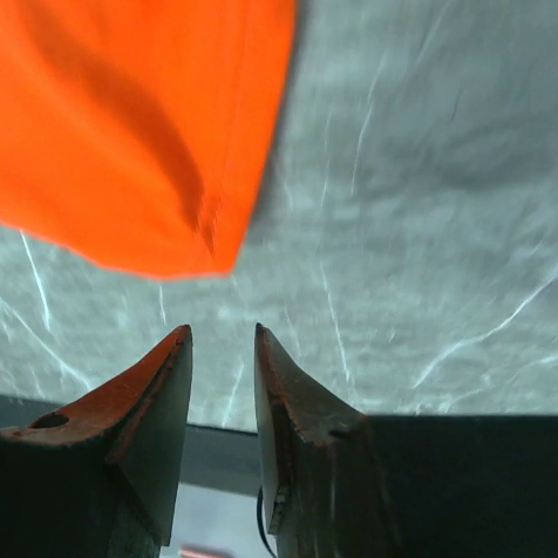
aim check on the orange cloth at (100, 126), tolerance 3 cm
(yes/no) No
How far forward must the end effector still travel before its fingertips draw level with the orange cloth? ~6.3 cm
